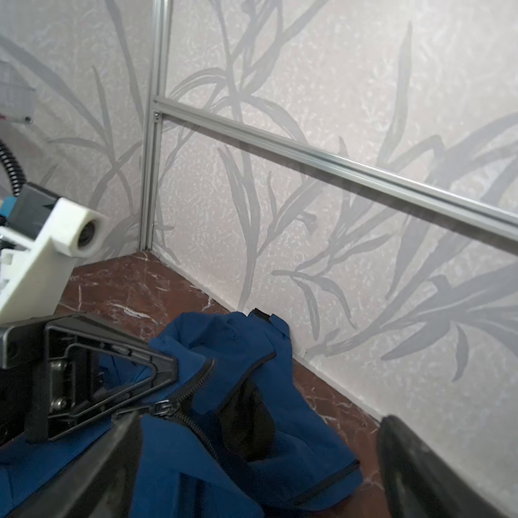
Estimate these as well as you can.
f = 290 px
Find: distance between gripper tips and the zipper @ (193, 390).
=> Close to 11.0 cm.
